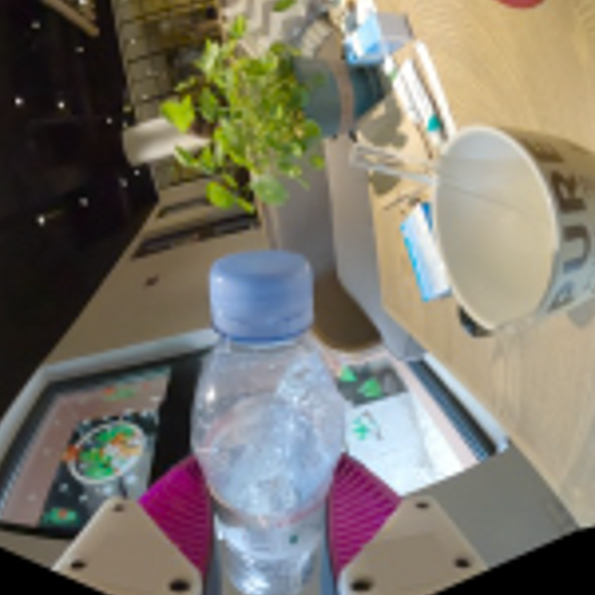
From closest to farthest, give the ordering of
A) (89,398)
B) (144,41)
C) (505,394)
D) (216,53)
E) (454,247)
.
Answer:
1. (454,247)
2. (505,394)
3. (216,53)
4. (89,398)
5. (144,41)

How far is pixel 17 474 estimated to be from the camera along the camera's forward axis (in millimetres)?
1018

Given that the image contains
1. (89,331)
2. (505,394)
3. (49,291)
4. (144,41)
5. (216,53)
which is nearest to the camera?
(505,394)

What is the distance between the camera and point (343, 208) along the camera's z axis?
125.9cm

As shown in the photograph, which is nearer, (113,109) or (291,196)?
(291,196)

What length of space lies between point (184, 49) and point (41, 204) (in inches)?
162.56

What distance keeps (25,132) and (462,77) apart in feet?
12.915

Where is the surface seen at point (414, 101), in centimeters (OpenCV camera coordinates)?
(13.8, -22.6, 33.5)

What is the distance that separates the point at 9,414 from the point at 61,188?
9.436 feet

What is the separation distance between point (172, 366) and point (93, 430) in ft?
1.802

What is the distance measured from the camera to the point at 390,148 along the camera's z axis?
40.4 cm

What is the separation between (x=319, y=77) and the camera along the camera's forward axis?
38.7 centimetres

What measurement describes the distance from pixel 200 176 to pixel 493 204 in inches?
258.22

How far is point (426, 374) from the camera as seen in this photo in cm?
135.1

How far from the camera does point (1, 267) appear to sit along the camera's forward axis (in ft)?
6.633

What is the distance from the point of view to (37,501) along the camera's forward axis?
0.889 metres

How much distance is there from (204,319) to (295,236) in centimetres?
79.5

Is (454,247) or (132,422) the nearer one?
(454,247)

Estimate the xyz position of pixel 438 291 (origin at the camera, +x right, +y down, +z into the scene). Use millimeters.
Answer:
(166, -9, 385)

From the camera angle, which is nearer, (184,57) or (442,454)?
(442,454)

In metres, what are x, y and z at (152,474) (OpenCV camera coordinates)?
(-0.514, 0.633, 1.051)

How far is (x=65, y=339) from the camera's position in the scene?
79.84 inches

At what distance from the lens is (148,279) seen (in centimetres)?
284.2
